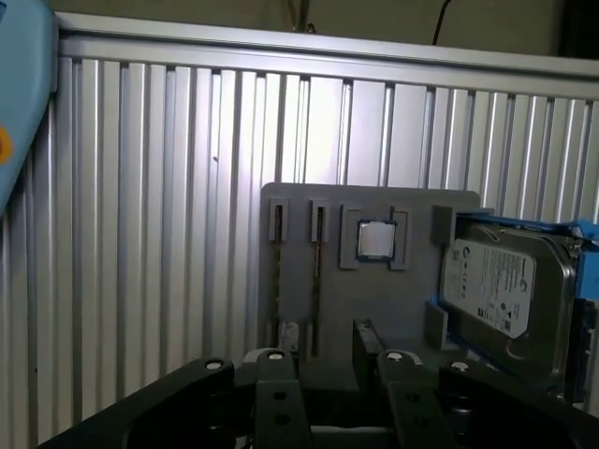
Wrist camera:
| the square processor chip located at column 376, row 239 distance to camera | 13.1 in |
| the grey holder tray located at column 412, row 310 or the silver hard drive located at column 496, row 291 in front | The silver hard drive |
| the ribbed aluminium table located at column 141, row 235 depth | 13.3 in |
